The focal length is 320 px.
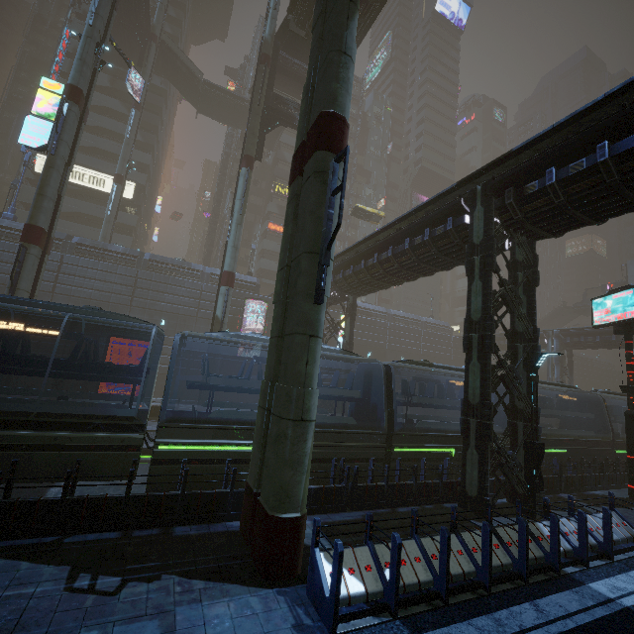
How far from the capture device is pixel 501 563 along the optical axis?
7051mm

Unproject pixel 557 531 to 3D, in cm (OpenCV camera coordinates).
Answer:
(571, 510, 754)

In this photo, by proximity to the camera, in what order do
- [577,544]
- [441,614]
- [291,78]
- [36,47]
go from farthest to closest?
[36,47] > [291,78] > [577,544] > [441,614]

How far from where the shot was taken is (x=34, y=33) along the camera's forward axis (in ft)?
205

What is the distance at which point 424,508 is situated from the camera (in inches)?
415

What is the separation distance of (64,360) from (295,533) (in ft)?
24.7

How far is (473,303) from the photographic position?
1186 cm

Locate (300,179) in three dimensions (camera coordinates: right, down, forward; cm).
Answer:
(-44, -371, 856)

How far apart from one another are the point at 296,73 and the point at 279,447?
34539 mm

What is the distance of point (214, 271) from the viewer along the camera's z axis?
113 feet

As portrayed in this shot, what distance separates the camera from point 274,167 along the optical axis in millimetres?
49000

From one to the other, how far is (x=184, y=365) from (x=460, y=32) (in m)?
89.5

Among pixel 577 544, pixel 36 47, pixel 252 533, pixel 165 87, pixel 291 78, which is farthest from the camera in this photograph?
pixel 36 47

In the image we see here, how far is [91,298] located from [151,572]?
29.5 m

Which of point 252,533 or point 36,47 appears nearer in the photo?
point 252,533

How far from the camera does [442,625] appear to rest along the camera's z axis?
17.8ft

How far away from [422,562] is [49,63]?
317ft

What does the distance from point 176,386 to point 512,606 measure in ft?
101

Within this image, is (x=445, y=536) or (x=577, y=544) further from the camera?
(x=577, y=544)

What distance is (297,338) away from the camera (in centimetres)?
678

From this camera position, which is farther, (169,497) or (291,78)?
(291,78)

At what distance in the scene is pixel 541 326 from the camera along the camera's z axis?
204 feet

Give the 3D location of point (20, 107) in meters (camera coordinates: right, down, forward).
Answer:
(-56.33, -39.78, 60.19)
